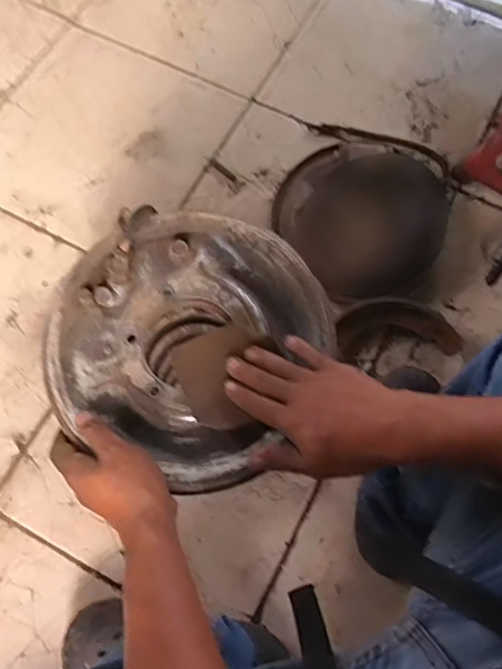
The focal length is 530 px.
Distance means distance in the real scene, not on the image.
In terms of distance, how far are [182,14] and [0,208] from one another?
522 mm

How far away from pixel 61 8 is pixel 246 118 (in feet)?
1.449

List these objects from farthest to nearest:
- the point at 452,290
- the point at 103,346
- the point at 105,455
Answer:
the point at 452,290, the point at 103,346, the point at 105,455

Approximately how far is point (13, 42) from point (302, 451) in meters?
0.999

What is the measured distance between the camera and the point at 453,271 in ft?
2.862

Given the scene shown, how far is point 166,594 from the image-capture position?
38.1 cm

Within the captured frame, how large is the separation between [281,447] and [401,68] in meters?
0.848

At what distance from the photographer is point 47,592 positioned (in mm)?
723

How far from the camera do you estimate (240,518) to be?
0.744m

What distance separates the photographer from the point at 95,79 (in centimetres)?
98.5

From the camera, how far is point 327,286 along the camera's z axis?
90.6 centimetres

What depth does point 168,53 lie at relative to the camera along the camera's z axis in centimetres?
100.5

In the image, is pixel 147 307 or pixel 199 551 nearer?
pixel 147 307

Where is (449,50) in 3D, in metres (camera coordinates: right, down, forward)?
(0.377, -0.539, 1.001)

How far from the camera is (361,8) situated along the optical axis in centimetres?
102.6

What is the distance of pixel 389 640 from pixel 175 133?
2.748 feet

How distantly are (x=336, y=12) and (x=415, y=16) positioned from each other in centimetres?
15.9

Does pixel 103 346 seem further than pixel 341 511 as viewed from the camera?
No

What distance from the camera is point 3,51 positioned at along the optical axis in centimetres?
99.6

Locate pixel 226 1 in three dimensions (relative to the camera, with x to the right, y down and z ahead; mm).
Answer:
(-48, -657, 1040)

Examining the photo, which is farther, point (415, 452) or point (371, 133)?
point (371, 133)

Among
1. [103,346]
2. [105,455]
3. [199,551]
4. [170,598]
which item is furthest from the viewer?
[199,551]

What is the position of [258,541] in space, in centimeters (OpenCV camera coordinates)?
(1.1, 29.0, 73.7)
